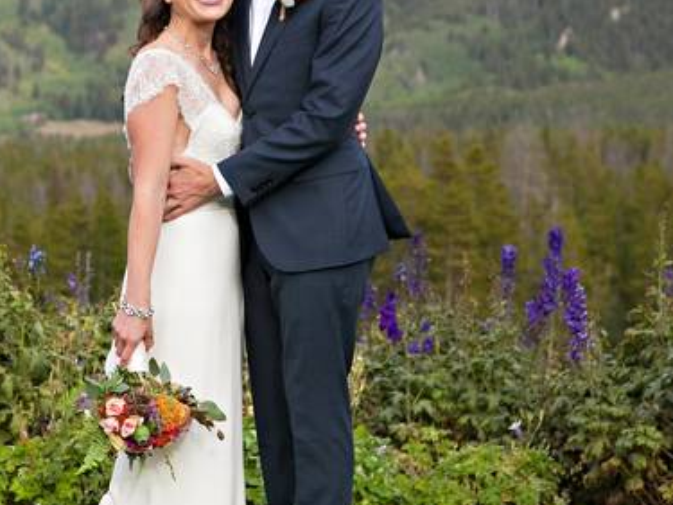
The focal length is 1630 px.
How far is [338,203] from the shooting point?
6.75 metres

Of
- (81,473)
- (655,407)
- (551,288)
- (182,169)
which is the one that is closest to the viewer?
(182,169)

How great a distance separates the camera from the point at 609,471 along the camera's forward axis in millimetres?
10486

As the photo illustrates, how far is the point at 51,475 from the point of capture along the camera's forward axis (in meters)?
9.09

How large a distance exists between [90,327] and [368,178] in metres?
3.88

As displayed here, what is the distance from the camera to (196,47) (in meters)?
7.00

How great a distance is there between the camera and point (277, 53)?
270 inches

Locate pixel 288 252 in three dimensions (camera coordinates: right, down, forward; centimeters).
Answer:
(-20, 0, 671)

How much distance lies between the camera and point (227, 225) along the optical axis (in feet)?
22.8

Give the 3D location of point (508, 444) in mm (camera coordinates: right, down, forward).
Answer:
(1139, 1277, 11273)

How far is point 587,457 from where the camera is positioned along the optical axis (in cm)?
1049

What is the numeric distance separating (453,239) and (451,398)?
64.2 metres

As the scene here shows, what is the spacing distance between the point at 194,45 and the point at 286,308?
3.96 ft

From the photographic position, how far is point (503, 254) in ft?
41.6

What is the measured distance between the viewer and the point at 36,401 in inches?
380

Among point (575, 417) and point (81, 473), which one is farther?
point (575, 417)

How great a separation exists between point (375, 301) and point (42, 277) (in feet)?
12.3

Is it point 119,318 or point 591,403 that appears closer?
point 119,318

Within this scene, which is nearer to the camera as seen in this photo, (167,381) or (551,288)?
(167,381)

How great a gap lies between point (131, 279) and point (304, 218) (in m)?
0.76

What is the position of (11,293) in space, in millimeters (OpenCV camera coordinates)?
(-1942, 253, 9696)

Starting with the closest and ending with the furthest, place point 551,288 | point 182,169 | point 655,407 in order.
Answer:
point 182,169, point 655,407, point 551,288

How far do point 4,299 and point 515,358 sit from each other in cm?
405
